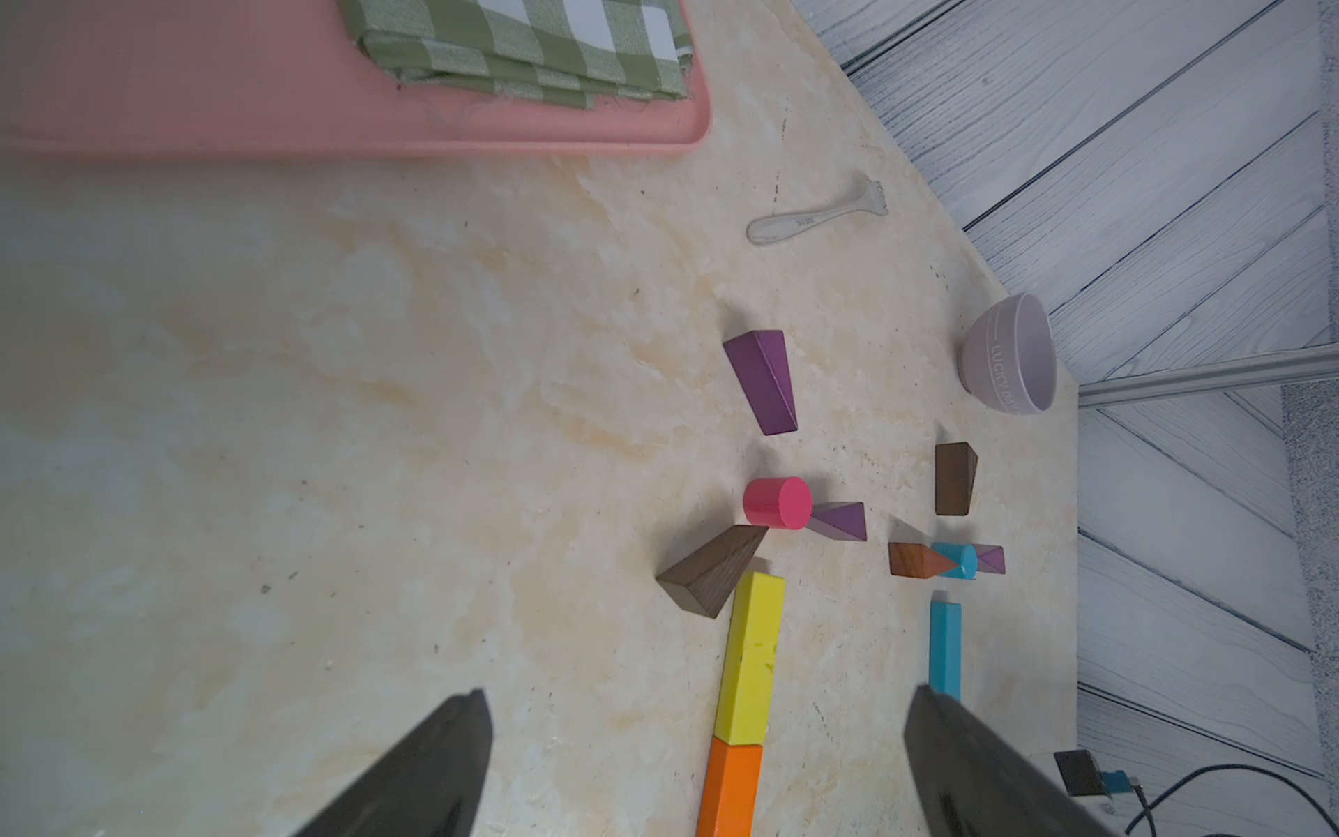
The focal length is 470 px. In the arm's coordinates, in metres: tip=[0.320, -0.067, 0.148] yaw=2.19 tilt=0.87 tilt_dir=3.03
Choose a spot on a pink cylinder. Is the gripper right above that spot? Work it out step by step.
Pink cylinder: pixel (778, 501)
Where the gripper would land: (489, 606)
Offset right in the picture ≈ 0.150 m
Offset up in the picture ≈ 0.043 m
Picture right, in the arm's axes = (cos(yaw), sin(yaw)) = (cos(2.19), sin(2.19)) = (-0.580, 0.814)
Picture up, in the arm's axes = (-sin(yaw), cos(yaw)) = (-0.814, -0.580)
Move = offset right × picture right + offset up × picture up = 0.150 × (-0.580, 0.814) + 0.043 × (-0.814, -0.580) = (-0.122, 0.097) m
New position = tip + move = (0.320, -0.067) + (-0.122, 0.097) = (0.198, 0.030) m
Distance to move = √((-0.122)² + 0.097²) = 0.156 m
Lined up (within 0.02 m)? 0.156 ≥ 0.02, so no
